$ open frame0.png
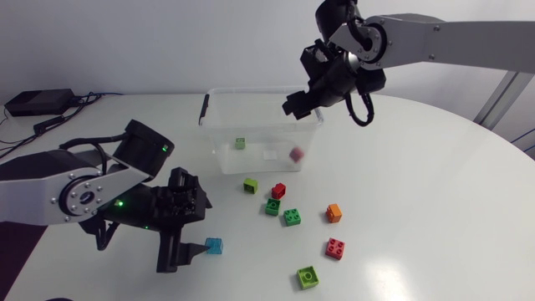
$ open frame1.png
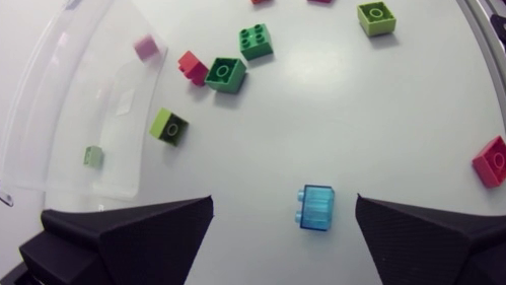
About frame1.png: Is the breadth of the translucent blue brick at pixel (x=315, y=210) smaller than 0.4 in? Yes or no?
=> no
